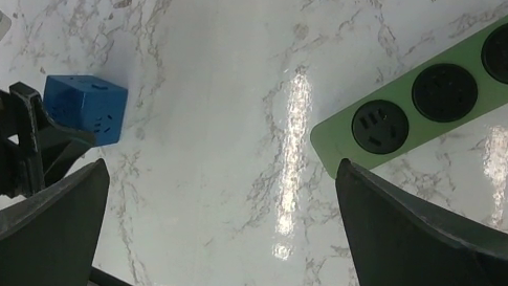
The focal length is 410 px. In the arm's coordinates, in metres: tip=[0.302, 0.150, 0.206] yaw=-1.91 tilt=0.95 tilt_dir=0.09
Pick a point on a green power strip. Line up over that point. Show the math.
Green power strip: at (334, 140)
Going straight down, the gripper lands at: (339, 136)
Gap right in the image ≈ -0.003 m
Gap up in the image ≈ -0.003 m
Image right, in the arm's axes = (cos(yaw), sin(yaw)) = (cos(-1.91), sin(-1.91)) = (-0.333, -0.943)
Image up, in the arm's axes = (-sin(yaw), cos(yaw)) = (0.943, -0.333)
Move = gap right * image right + gap up * image up = -0.003 * (-0.333, -0.943) + (-0.003) * (0.943, -0.333) = (-0.002, 0.004) m
Goal = tip + move = (0.302, 0.150) + (-0.002, 0.004) = (0.300, 0.154) m
Distance to move = sqrt((-0.002)^2 + 0.004^2) = 0.004 m
Lined up before the move (within 0.02 m)? 0.004 < 0.02, so yes
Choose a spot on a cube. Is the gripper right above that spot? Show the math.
Cube: at (83, 103)
Going straight down, the gripper lands at: (339, 136)
Gap right in the image ≈ -0.233 m
Gap up in the image ≈ 0.025 m
Image right, in the arm's axes = (cos(yaw), sin(yaw)) = (cos(-1.91), sin(-1.91)) = (-0.333, -0.943)
Image up, in the arm's axes = (-sin(yaw), cos(yaw)) = (0.943, -0.333)
Move = gap right * image right + gap up * image up = -0.233 * (-0.333, -0.943) + 0.025 * (0.943, -0.333) = (0.101, 0.211) m
Goal = tip + move = (0.302, 0.150) + (0.101, 0.211) = (0.403, 0.361) m
Distance to move = sqrt(0.101^2 + 0.211^2) = 0.234 m
Lined up (within 0.02 m)? 0.234 >= 0.02, so no
